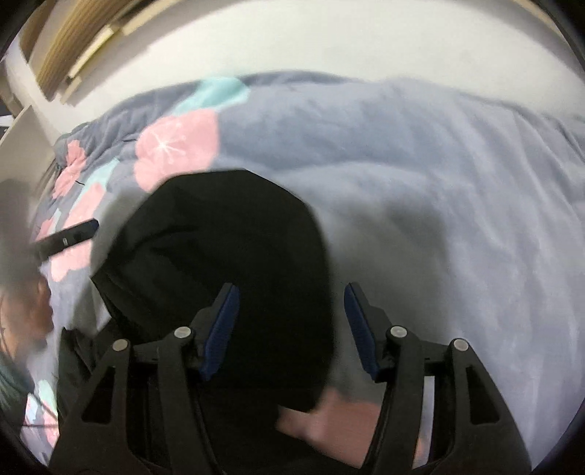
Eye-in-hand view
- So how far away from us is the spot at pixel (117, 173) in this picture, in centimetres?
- The camera is separated from the spot at pixel (117, 173) by 32.5 cm.
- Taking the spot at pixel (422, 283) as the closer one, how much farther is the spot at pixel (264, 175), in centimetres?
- The spot at pixel (264, 175) is farther from the camera than the spot at pixel (422, 283) by 9.0 cm.
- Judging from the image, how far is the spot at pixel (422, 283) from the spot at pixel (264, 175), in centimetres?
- In the real scene, the spot at pixel (422, 283) and the spot at pixel (264, 175) are separated by 19.1 cm, point to point.
